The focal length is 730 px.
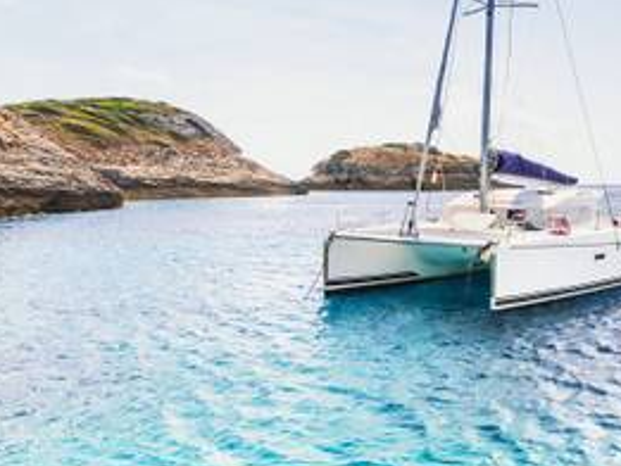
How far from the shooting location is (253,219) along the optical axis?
5716cm

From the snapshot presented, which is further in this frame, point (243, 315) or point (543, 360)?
point (243, 315)

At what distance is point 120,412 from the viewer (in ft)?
36.2

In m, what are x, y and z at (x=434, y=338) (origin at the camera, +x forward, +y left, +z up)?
(14.99, -2.60, -2.15)

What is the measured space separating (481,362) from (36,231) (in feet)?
107

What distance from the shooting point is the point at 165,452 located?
941 centimetres

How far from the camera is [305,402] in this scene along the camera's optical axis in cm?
1125

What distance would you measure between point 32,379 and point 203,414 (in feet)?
11.6

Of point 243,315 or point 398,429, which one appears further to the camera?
point 243,315

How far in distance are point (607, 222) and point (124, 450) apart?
58.2ft

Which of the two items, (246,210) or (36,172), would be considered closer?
(36,172)

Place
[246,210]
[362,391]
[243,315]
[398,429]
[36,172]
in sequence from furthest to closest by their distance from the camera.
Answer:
[246,210] → [36,172] → [243,315] → [362,391] → [398,429]

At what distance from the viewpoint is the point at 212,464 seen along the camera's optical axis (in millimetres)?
8958

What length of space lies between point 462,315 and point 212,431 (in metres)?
8.51

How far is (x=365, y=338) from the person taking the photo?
15.2 meters

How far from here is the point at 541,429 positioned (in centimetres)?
961

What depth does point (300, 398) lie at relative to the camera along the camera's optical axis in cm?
1149

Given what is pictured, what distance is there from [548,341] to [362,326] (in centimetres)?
408

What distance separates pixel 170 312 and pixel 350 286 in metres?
4.65

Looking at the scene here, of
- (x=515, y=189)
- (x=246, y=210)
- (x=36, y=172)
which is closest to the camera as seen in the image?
(x=515, y=189)

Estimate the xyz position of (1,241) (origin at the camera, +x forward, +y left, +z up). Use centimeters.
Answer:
(3538, 1340, -25)

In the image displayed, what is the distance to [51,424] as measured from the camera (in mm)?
10562

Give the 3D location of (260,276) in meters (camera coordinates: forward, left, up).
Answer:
(25.20, 1.49, -1.42)
